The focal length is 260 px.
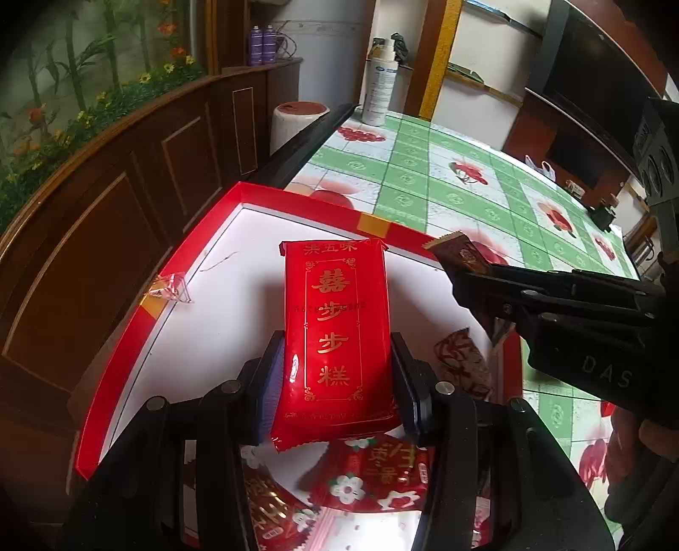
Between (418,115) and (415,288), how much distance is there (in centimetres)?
135.5

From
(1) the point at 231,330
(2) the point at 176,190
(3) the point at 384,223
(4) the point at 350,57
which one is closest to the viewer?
(1) the point at 231,330

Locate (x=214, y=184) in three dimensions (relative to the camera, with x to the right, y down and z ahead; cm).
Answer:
(-59.3, -45.2, 112.2)

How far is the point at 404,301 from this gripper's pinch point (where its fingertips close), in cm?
8.6

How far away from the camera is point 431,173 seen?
334 millimetres

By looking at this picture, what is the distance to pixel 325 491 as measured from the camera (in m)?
0.10

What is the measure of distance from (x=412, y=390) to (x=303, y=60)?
5.467 feet

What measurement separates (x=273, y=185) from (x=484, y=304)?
0.23m

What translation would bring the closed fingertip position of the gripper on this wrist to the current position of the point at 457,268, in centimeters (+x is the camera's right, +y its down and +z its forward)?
(6.8, -3.9, 0.4)

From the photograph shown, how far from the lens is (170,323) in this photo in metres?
0.16

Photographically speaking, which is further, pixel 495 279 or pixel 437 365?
pixel 437 365

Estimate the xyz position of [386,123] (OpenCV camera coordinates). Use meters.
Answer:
(0.096, -0.296, 0.435)

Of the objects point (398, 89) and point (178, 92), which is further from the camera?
point (398, 89)

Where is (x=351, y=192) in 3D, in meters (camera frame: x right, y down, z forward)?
(0.016, -0.094, 0.280)

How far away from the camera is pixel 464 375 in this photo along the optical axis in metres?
0.14

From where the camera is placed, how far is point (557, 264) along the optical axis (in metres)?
0.27

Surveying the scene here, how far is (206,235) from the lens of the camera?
0.19m

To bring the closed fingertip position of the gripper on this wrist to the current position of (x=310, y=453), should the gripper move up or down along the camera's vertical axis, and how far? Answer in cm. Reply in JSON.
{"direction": "down", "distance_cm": 6.7}

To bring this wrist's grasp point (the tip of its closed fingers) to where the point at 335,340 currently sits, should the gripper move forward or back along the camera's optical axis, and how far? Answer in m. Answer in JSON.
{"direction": "back", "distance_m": 0.019}

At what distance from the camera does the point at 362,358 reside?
0.11m

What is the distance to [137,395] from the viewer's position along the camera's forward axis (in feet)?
0.40

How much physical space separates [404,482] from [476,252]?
13.9 centimetres

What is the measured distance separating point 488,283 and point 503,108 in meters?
1.56

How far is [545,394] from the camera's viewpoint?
0.531ft

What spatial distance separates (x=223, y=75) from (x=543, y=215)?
47.71 inches

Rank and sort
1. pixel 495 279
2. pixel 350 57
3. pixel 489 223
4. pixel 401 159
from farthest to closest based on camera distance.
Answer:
pixel 350 57
pixel 401 159
pixel 489 223
pixel 495 279

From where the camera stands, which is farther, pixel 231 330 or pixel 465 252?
pixel 231 330
